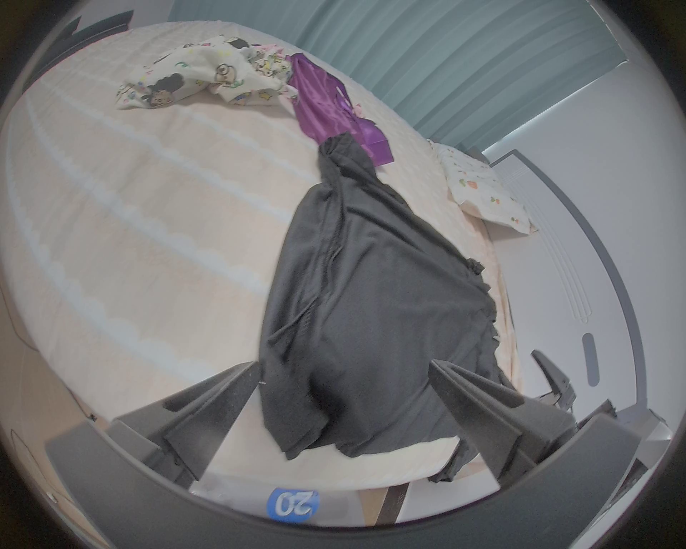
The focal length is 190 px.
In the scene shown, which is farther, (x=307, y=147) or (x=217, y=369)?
(x=307, y=147)

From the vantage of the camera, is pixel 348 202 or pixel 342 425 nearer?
pixel 342 425

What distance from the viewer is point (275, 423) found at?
0.103m

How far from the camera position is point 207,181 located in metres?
0.141

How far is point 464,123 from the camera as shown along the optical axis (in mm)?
1009

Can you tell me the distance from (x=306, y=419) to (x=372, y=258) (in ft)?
0.573

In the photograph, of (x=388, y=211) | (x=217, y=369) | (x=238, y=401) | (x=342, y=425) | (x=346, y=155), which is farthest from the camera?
(x=388, y=211)

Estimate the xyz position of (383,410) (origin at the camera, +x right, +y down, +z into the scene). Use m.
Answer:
(0.040, 0.131, 0.152)

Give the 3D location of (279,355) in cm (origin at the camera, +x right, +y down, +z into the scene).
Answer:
(-4.6, 5.9, 12.4)

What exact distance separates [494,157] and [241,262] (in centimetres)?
164.3

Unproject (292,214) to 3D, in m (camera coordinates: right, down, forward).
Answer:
(-0.052, -0.062, 0.183)

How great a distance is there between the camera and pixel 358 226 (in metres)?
0.222

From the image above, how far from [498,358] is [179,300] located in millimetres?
642

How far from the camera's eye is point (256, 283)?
0.139 m

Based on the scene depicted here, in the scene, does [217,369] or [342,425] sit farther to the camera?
[342,425]

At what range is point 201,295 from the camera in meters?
0.112

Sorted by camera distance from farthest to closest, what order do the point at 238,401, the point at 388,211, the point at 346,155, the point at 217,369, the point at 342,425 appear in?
the point at 388,211, the point at 346,155, the point at 342,425, the point at 217,369, the point at 238,401

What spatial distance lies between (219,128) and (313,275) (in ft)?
0.729

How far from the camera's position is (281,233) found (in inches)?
6.63

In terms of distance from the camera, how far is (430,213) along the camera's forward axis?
0.399 meters

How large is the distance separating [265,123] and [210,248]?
0.715 ft

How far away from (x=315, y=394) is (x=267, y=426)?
0.140 ft

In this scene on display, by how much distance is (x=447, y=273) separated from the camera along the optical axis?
0.310 meters
